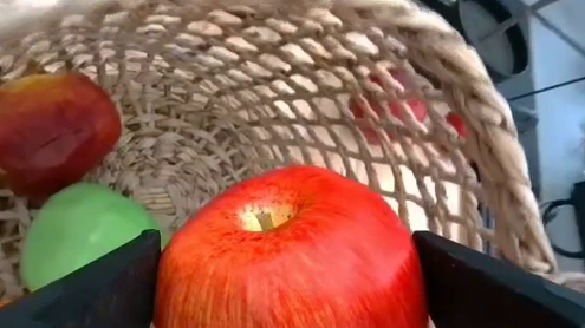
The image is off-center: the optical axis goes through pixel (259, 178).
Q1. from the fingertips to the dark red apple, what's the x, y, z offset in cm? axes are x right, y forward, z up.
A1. (-13.7, 11.7, 4.8)

